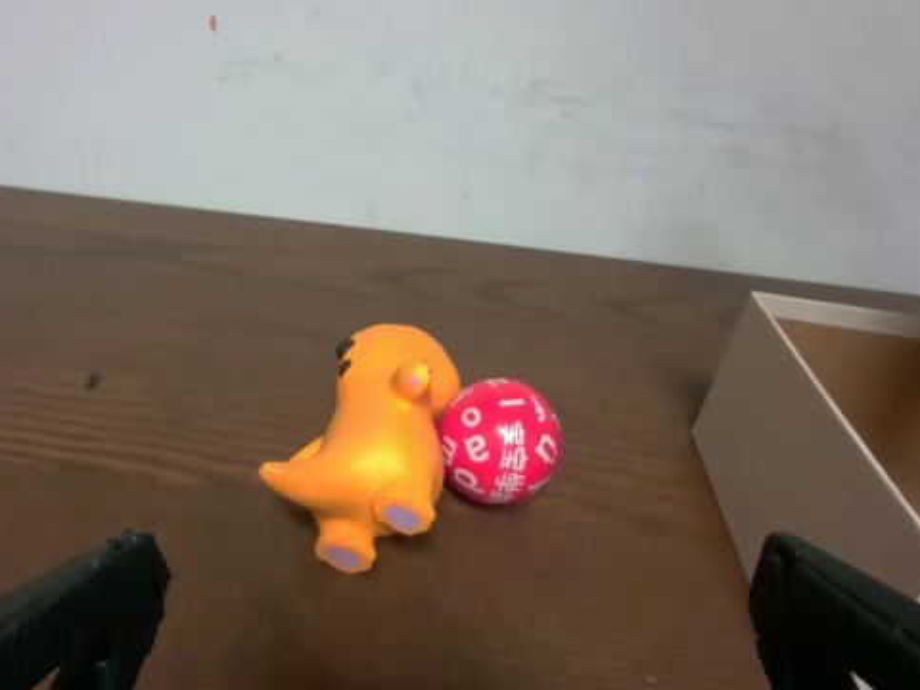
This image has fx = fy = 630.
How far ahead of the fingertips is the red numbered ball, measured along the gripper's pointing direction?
about 0.174 m
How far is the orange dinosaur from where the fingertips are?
about 0.163 m
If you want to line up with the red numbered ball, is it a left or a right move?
right
